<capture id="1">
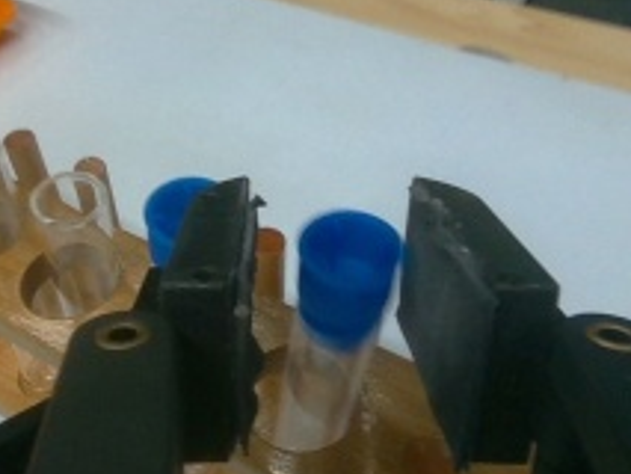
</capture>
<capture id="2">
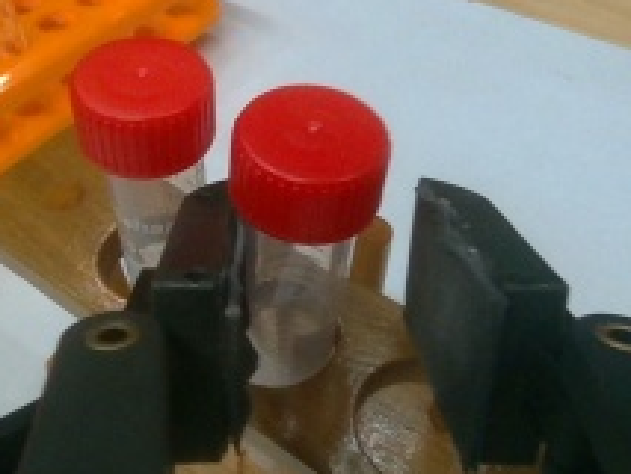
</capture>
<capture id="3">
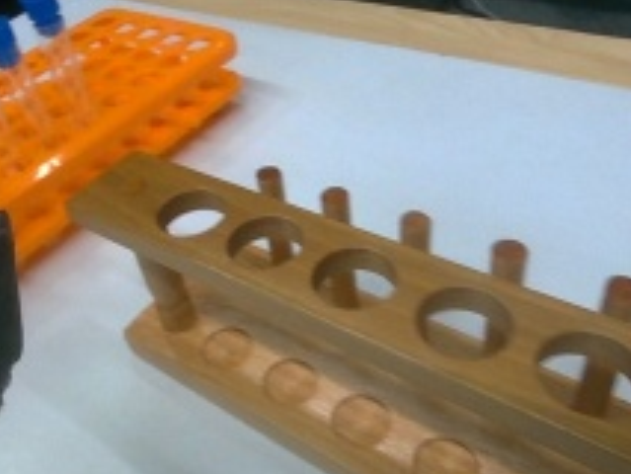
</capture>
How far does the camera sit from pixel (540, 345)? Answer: 6.0 inches
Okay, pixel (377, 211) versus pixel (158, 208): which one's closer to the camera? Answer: pixel (158, 208)
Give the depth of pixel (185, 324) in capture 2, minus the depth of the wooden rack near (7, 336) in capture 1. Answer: -2.6 inches
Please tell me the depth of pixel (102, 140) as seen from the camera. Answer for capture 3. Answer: 12.6 inches
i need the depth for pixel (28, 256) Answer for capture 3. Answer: 12.0 inches
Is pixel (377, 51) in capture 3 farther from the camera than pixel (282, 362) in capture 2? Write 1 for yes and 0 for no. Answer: 1
